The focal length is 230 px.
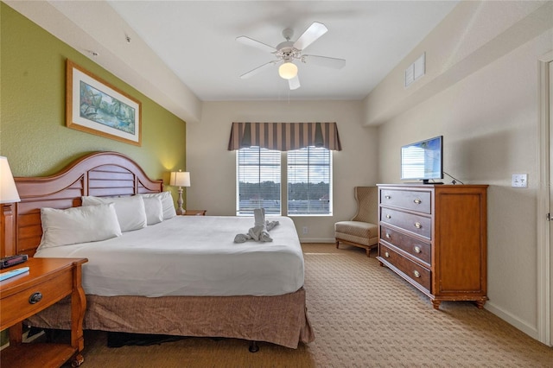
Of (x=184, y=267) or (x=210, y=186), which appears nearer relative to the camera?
(x=184, y=267)

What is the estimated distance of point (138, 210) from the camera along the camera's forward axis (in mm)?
2604

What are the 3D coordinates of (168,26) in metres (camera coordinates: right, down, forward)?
(-1.14, -1.66, 2.47)

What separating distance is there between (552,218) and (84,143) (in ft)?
13.3

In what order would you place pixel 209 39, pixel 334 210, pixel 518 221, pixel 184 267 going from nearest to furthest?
1. pixel 184 267
2. pixel 518 221
3. pixel 209 39
4. pixel 334 210

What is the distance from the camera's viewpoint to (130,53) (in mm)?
2492

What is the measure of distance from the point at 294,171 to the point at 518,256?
3.40m

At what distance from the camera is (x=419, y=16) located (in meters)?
2.33

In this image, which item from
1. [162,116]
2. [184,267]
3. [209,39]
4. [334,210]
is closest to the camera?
[184,267]

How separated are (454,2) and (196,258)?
3.13 m

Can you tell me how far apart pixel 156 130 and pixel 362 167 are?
381cm

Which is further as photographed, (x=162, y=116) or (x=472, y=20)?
(x=162, y=116)

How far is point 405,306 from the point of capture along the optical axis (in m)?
2.32

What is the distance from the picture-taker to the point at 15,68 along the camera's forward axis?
171 cm

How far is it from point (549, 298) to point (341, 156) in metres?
3.38

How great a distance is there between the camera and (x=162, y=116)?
3867mm

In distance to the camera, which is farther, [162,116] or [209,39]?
[162,116]

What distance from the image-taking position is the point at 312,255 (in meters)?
3.90

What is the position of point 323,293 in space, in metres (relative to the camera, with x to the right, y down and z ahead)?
(0.52, 1.20, 2.58)

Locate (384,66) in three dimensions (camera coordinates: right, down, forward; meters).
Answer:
(1.54, -1.67, 3.35)

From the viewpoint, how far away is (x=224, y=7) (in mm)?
2209

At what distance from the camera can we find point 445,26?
2342 millimetres

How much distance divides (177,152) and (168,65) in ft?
5.14
